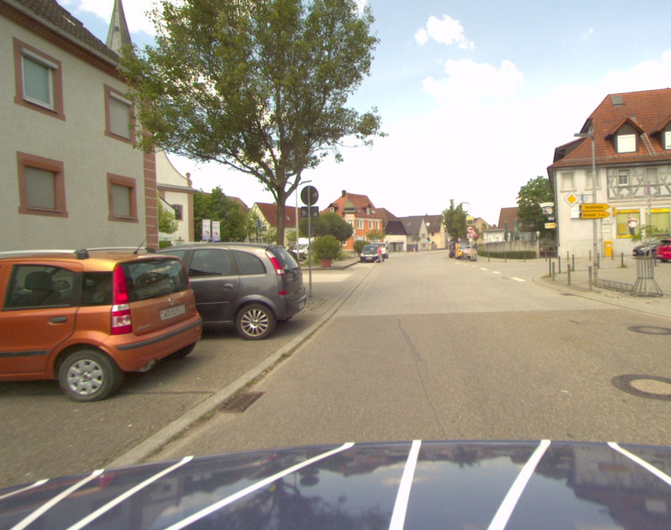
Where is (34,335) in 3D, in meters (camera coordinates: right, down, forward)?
(-2.84, 0.67, 4.52)

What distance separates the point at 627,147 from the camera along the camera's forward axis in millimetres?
25483

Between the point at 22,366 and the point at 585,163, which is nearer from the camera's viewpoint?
the point at 22,366

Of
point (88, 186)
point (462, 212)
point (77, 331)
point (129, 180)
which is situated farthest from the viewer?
point (462, 212)

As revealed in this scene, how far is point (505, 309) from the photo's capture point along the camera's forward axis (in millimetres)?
8739

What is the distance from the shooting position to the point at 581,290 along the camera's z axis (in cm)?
1097

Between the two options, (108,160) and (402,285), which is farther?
(402,285)

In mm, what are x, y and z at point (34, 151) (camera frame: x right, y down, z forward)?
(-7063, -2796, 11022)

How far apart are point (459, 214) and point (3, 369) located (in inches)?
1378

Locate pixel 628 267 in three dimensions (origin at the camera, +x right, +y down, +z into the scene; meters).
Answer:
(14.60, 0.20, 16.36)

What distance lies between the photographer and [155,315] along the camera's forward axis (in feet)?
16.2

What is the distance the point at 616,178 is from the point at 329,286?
984 inches

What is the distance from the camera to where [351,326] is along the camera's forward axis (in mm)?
8118

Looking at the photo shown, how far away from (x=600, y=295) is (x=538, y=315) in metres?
3.72

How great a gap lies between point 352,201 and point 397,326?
71.3 metres

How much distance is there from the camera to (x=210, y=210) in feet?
227

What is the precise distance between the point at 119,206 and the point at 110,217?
0.57m

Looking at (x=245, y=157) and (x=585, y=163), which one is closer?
(x=245, y=157)

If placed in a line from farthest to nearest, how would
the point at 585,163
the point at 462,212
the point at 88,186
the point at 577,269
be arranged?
the point at 462,212, the point at 585,163, the point at 577,269, the point at 88,186

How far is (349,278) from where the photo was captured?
1897 centimetres

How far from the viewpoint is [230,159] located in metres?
9.78

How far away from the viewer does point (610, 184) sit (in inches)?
1006

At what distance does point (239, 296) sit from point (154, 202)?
1010cm
